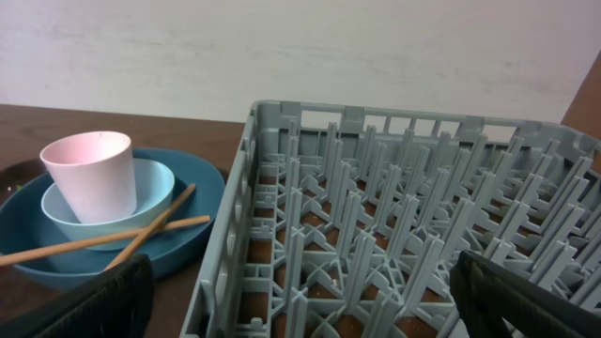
Query: Suppose you drive the end effector forward by 0.12 m. Would you still come up short of the pink cup?
Result: yes
Query: The blue plate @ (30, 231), left or right of the fingertips, and how much?
Result: left: 0.254 m
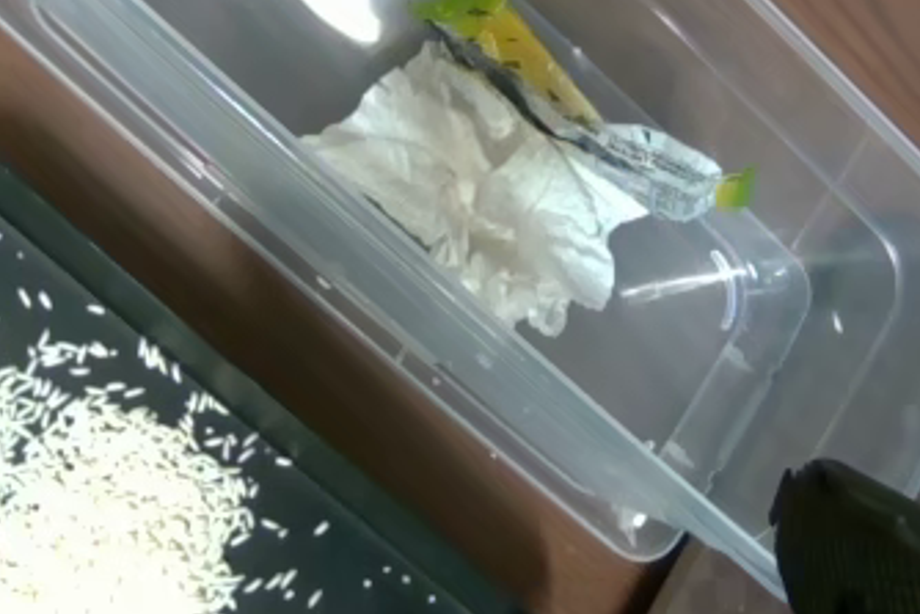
Query: Suppose you drive the end effector forward by 0.1 m. Would you still come up short of the white tissue?
Result: yes
Query: The white tissue, left or right of the fingertips, and how much?
Result: right: 0.041 m
